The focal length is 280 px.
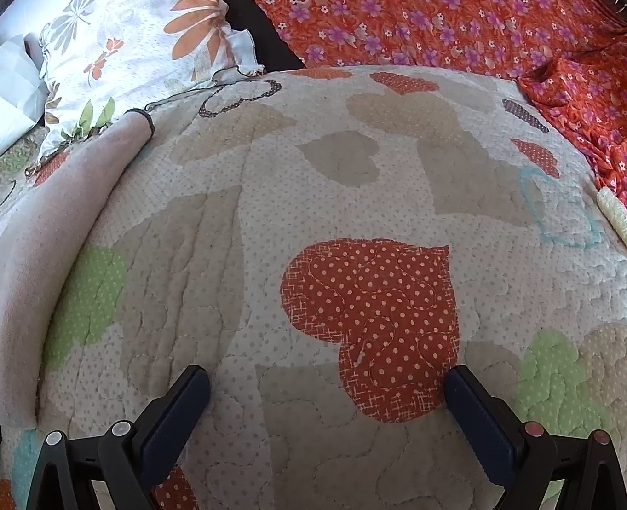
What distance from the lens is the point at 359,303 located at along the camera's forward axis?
0.397 feet

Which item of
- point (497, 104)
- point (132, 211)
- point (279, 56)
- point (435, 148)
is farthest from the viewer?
point (279, 56)

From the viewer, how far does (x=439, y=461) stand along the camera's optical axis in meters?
0.074

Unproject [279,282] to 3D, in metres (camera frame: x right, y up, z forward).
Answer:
(-0.015, -0.013, 0.129)

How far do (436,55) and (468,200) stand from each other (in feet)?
1.237

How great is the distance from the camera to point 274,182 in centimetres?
17.6

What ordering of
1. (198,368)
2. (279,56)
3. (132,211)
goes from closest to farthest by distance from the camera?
(198,368) < (132,211) < (279,56)

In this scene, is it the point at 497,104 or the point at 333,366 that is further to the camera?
the point at 497,104

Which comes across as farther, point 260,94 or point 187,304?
point 260,94

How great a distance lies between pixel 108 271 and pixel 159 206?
2.17 inches

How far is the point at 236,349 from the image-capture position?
0.109 meters

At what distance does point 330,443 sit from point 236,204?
0.136 meters

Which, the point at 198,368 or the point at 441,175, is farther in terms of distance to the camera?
the point at 441,175

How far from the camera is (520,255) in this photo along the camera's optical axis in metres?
0.134

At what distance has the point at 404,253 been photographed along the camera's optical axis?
0.138 m

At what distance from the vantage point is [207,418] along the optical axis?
90mm

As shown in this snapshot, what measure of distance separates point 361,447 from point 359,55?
1.652ft

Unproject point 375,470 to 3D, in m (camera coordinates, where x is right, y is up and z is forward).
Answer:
(0.021, -0.073, 0.075)

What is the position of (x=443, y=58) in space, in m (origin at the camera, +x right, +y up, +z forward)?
(0.212, 0.345, 0.361)

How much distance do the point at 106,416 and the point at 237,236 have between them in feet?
0.374

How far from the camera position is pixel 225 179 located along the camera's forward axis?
7.15 inches

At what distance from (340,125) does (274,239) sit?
133 millimetres

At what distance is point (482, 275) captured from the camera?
127 millimetres
